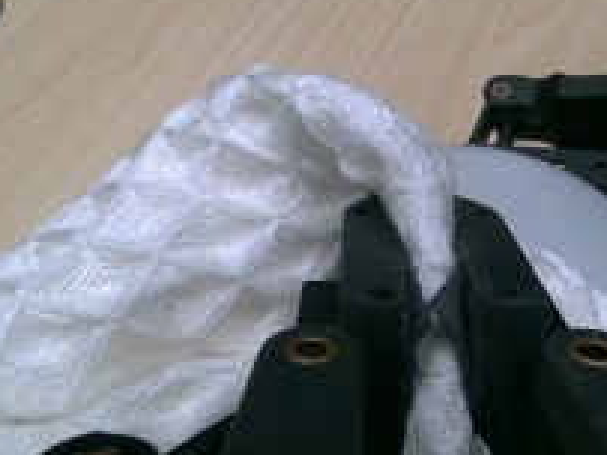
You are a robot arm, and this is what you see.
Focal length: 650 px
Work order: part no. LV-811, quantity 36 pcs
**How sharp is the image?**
The image is somewhat soft and low in resolution, though the main shapes are clear.

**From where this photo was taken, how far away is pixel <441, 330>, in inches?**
3.5 inches

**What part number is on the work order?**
The part number on the work order is LV-811.

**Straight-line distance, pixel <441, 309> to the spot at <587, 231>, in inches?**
1.7 inches

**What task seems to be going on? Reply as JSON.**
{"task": "gripping a piece of white textured cloth"}

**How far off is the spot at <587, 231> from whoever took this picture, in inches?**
4.5 inches

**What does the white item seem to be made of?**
It seems to be made of a soft, textured woven or knitted fabric.

